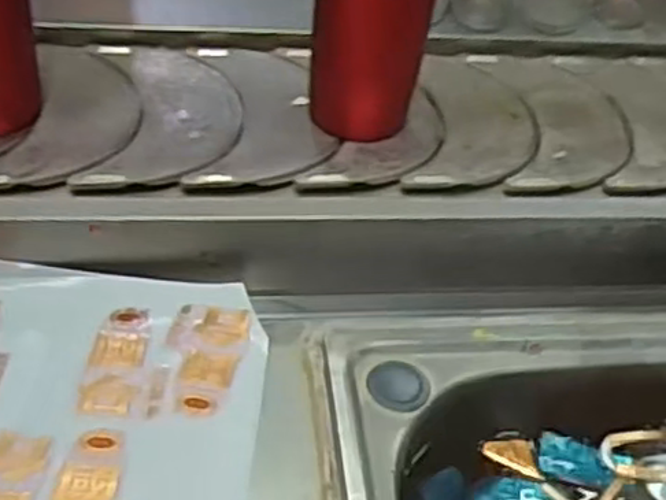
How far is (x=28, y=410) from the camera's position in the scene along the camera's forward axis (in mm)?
500

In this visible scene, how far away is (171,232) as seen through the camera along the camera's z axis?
1.936 feet

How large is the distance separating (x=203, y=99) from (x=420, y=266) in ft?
0.69

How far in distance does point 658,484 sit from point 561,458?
6.0 cm

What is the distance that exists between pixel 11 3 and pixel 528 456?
44.4 cm

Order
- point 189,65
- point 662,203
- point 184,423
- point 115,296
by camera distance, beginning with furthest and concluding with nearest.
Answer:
point 189,65, point 662,203, point 115,296, point 184,423

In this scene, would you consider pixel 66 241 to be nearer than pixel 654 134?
Yes

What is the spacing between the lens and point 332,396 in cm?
52.5

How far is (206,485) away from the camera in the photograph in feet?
1.57

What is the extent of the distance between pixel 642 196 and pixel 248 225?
0.29 metres

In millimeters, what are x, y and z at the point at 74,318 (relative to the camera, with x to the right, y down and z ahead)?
(-159, 42, 553)

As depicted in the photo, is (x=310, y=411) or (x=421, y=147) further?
(x=421, y=147)

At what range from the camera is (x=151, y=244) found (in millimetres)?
585

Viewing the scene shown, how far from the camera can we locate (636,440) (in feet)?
1.85

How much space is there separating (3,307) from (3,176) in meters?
0.10

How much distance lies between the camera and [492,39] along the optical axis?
30.94 inches

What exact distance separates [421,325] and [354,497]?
0.14 metres

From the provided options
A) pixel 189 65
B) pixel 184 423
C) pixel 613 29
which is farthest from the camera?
pixel 613 29

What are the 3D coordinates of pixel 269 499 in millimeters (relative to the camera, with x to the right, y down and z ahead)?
(-34, 133, 475)

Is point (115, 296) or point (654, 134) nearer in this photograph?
point (115, 296)

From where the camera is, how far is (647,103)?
0.74 m

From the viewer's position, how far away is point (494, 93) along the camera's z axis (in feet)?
2.42

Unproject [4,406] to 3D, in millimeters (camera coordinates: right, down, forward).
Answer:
(-184, 88, 501)
